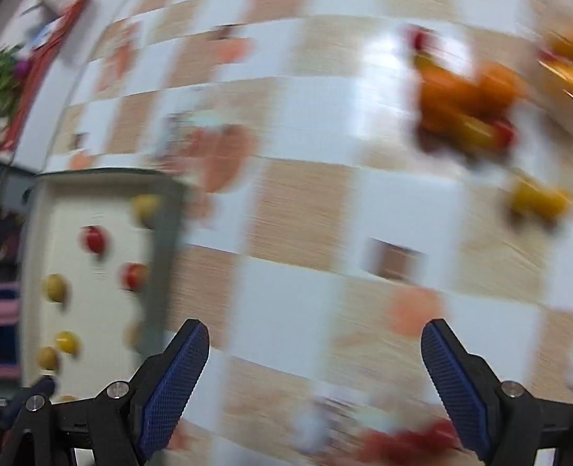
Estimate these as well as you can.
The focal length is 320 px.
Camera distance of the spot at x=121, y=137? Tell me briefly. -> 274mm or so.
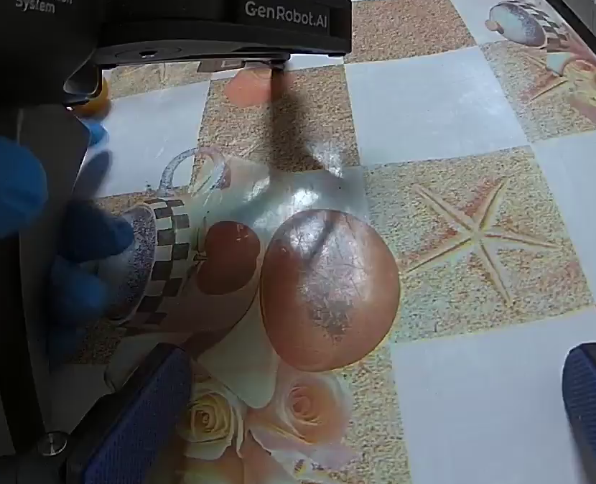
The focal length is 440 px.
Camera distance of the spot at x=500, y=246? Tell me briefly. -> 122mm or so.
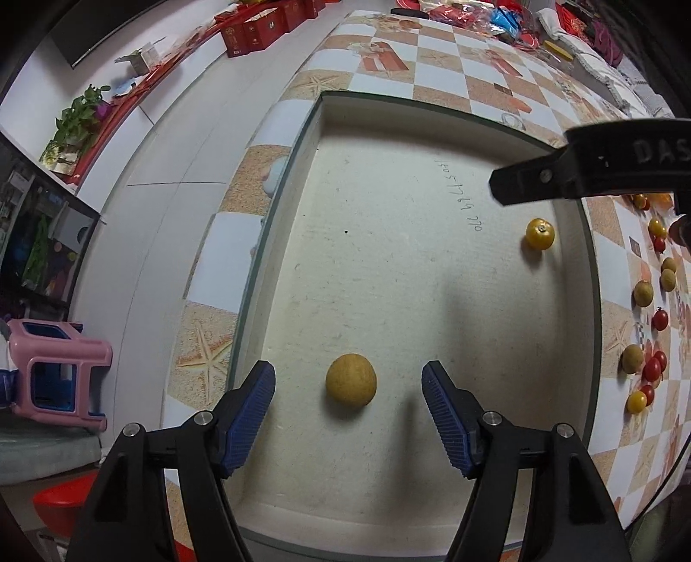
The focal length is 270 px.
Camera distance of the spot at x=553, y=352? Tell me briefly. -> 139mm or so.
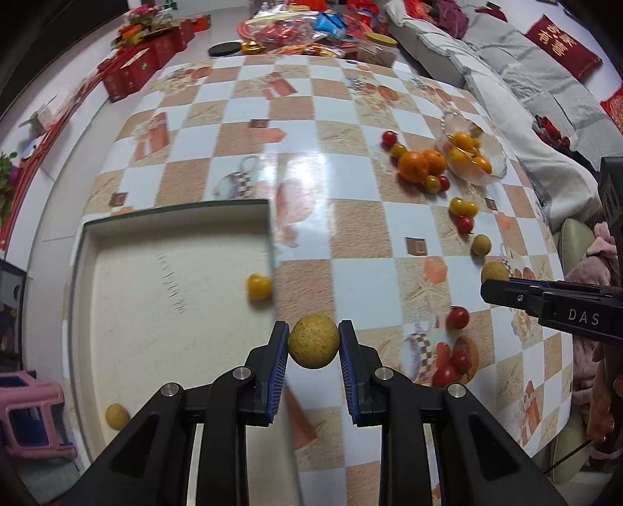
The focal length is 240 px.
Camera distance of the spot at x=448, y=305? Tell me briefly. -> 219mm or so.
